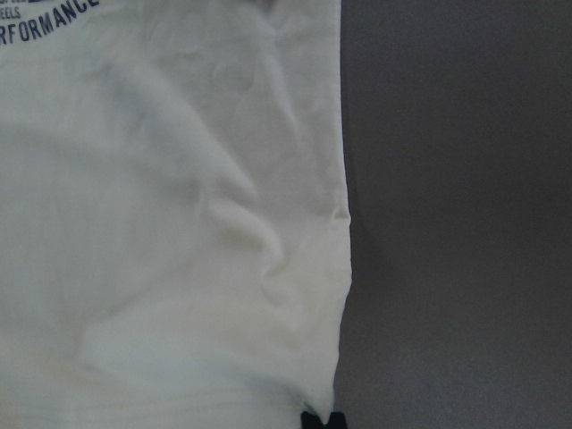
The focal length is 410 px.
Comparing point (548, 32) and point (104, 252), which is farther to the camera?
point (104, 252)

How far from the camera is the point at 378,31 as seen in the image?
20.5 cm

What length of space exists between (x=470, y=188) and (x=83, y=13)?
221mm

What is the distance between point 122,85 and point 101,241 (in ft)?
0.28

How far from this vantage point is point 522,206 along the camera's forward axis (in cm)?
20.6

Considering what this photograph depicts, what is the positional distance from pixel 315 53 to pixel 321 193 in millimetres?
71

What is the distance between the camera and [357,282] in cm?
22.0

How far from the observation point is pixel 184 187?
22.2cm

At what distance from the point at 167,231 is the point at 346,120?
113 mm

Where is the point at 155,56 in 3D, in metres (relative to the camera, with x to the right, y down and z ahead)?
(-0.069, -0.082, 0.217)

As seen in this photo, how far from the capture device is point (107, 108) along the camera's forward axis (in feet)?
0.73

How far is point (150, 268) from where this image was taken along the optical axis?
22.9 centimetres

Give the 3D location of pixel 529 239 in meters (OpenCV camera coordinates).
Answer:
(0.122, 0.013, 0.207)

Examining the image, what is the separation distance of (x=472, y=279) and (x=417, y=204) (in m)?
0.05

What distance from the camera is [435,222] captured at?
21.2 cm

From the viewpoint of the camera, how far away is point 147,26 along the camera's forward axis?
215 millimetres

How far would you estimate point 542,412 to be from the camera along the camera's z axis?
0.707 feet

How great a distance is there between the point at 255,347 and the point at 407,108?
14.5 centimetres

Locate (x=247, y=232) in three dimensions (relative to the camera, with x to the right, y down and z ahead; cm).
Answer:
(-2.1, 1.0, 22.0)

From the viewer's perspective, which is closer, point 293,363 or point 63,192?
point 293,363
